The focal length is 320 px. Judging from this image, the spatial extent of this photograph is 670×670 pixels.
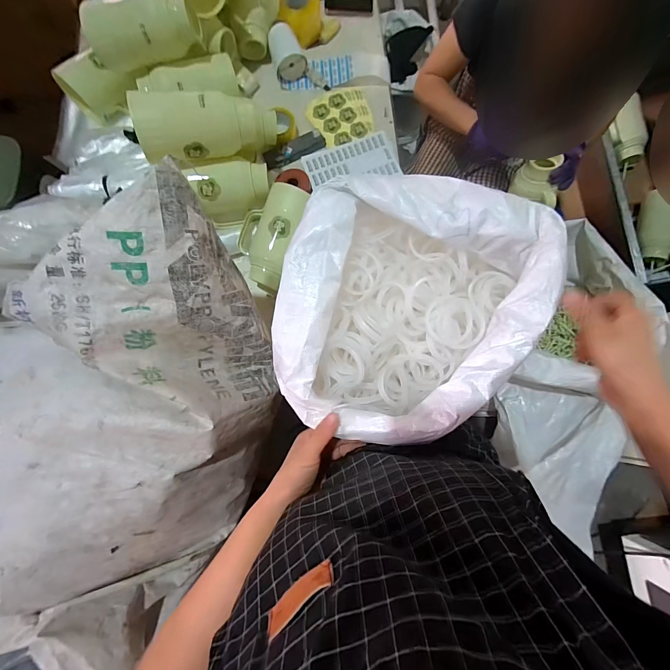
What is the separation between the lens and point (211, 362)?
55.7 centimetres

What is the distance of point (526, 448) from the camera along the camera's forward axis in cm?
114.0

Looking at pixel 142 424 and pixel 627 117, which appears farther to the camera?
pixel 627 117

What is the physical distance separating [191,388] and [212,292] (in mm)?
151

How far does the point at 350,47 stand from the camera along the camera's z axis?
41.97 inches

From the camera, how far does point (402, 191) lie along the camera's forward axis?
41.5 centimetres

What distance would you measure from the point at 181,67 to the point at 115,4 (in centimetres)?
15.5

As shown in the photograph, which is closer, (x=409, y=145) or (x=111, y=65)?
(x=111, y=65)

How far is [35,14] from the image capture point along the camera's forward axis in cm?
116.6

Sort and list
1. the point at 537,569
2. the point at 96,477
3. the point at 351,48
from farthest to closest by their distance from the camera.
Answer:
the point at 351,48 → the point at 96,477 → the point at 537,569

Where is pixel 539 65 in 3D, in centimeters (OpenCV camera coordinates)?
(53.7, -70.9, 85.1)

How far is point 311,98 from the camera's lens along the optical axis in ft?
3.37

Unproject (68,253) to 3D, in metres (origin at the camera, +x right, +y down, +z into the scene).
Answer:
(-0.352, -0.107, 0.427)

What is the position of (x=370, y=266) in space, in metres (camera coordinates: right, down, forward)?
(0.048, -0.094, 0.443)

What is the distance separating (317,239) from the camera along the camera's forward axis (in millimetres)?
411

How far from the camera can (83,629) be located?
478 millimetres

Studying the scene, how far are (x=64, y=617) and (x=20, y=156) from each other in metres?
1.45

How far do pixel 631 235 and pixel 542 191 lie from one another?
2.108 ft

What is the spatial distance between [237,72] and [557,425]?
1.58 m

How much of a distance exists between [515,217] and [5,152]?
167.3cm

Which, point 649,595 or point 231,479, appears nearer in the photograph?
point 231,479

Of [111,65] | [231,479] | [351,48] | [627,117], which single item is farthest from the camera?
[627,117]

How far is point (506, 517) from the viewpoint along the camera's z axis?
22.4 centimetres
